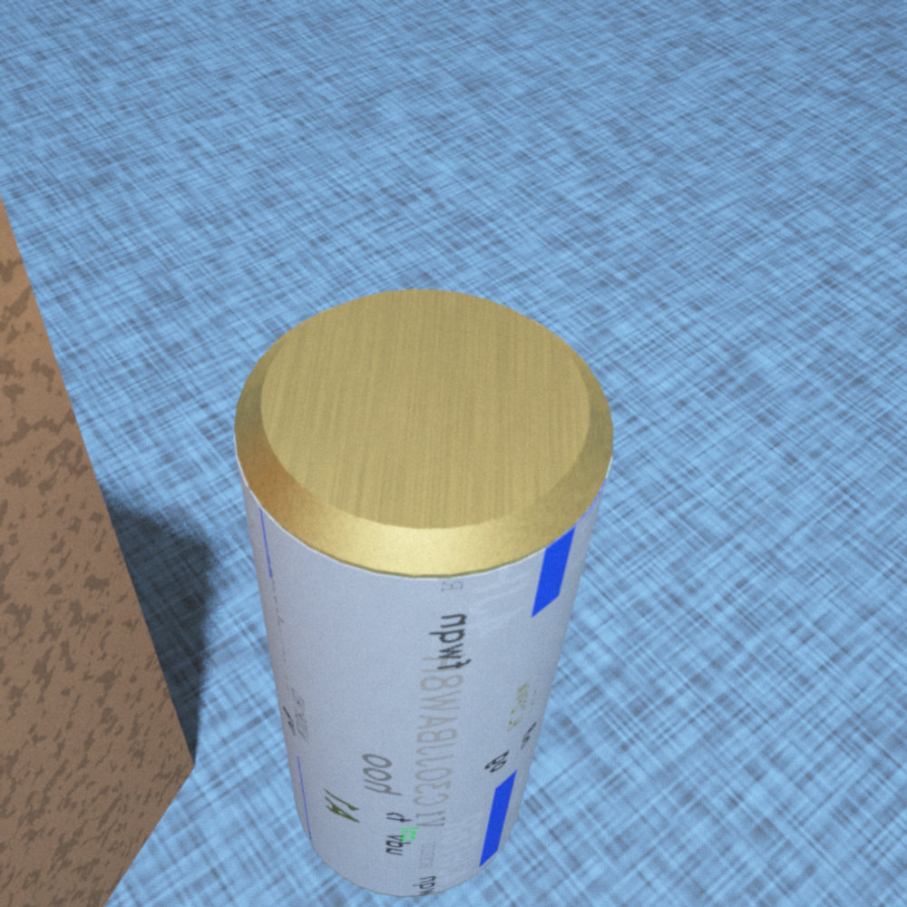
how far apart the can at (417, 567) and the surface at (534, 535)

16 millimeters

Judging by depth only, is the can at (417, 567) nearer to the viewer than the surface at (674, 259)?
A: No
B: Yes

B

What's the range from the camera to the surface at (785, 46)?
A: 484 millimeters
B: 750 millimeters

A

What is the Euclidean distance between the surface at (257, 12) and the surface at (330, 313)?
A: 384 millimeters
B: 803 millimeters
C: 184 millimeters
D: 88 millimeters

A

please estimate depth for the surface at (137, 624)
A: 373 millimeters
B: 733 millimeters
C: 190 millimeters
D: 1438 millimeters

C

